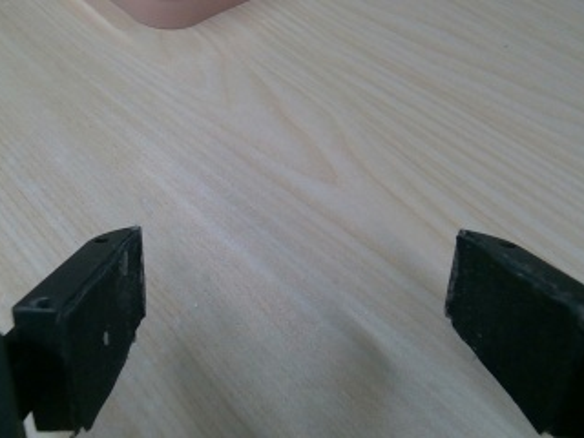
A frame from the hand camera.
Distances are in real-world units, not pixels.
measured distance point [254, 230] to point [187, 137]:
0.048m
est. distance point [52, 322] to point [382, 55]:
0.188m
closest between point [382, 55] and point [188, 181]:
Point [188, 181]
point [134, 22] camera range:
0.183m
far object point [52, 322] vs point [187, 137]:
Point [187, 137]
